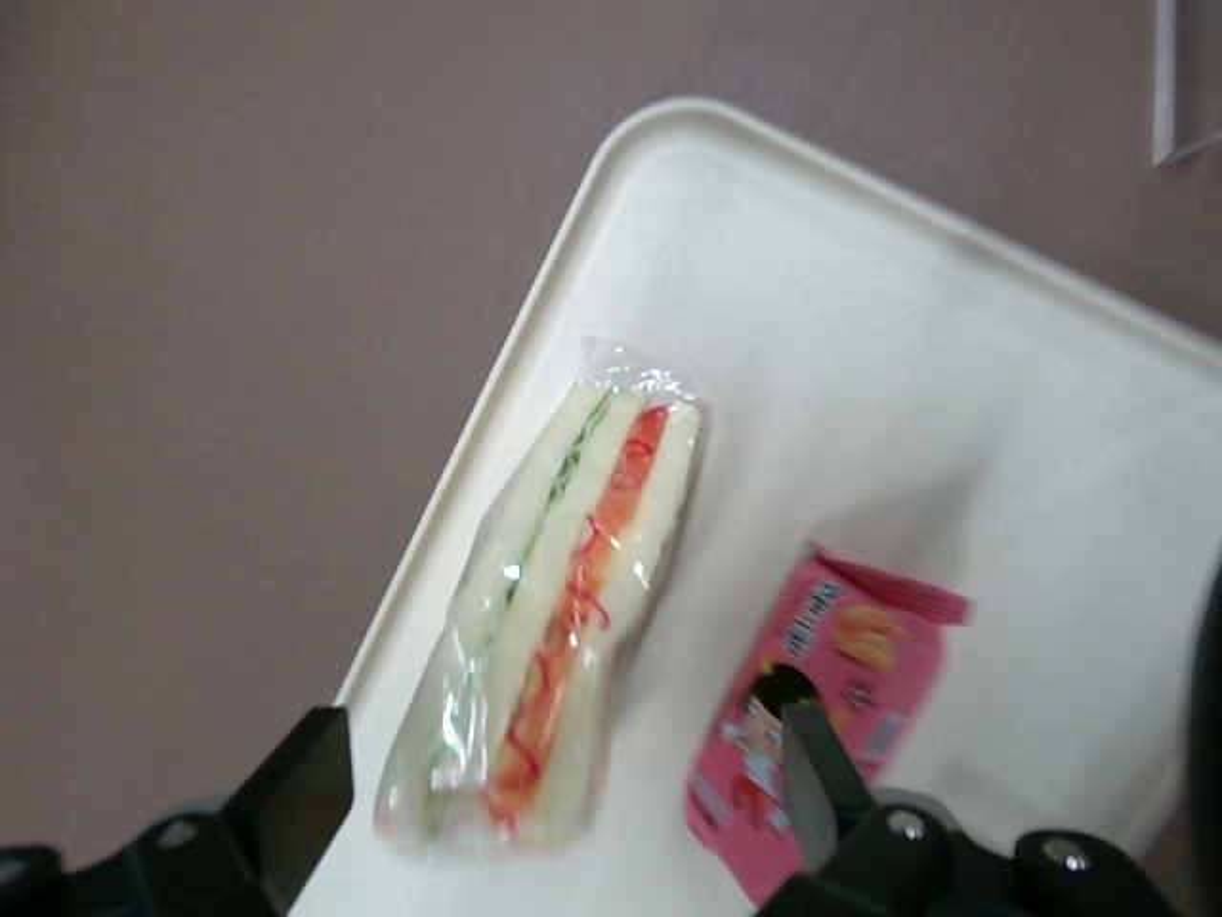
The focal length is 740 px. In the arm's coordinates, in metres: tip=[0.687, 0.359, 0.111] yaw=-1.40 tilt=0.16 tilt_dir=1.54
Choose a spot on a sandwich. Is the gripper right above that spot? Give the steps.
Sandwich: at (554, 621)
Going straight down, the gripper lands at: (609, 641)
Gap right in the image ≈ -0.013 m
Gap up in the image ≈ 0.006 m
Image right, in the arm's axes = (cos(yaw), sin(yaw)) = (cos(-1.40), sin(-1.40)) = (0.170, -0.985)
Image up, in the arm's axes = (-sin(yaw), cos(yaw)) = (0.985, 0.170)
Move = gap right · image right + gap up · image up = -0.013 · (0.170, -0.985) + 0.006 · (0.985, 0.170) = (0.004, 0.014) m
Goal = tip + move = (0.687, 0.359) + (0.004, 0.014) = (0.691, 0.373) m
Distance to move = √(0.004² + 0.014²) = 0.015 m
Lined up (within 0.02 m)? 0.015 < 0.02, so yes
